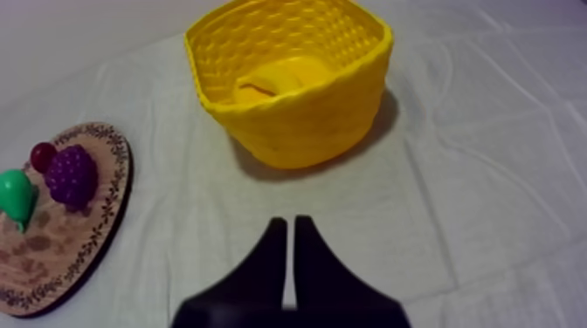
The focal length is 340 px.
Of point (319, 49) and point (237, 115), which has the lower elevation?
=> point (319, 49)
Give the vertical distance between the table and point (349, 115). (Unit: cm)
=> approx. 5.4 cm
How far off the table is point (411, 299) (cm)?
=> approx. 0.0 cm
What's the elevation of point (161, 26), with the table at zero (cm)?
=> approx. 2.3 cm
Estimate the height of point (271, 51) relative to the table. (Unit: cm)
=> approx. 1.9 cm
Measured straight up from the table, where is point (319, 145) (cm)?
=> approx. 3.4 cm
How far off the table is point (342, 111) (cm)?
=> approx. 6.4 cm
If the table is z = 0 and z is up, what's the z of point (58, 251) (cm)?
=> approx. 0.0 cm
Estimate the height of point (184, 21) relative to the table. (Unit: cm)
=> approx. 1.7 cm
